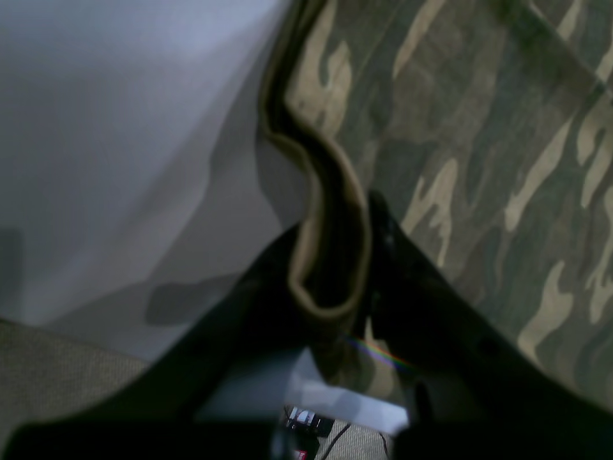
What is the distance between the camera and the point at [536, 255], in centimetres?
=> 12.7 centimetres
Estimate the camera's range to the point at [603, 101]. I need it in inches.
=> 5.2 inches
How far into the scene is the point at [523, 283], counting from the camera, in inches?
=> 5.0 inches
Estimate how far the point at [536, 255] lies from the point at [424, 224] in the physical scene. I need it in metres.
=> 0.053 metres
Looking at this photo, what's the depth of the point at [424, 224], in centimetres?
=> 11.5 centimetres
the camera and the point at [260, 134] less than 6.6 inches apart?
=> Yes
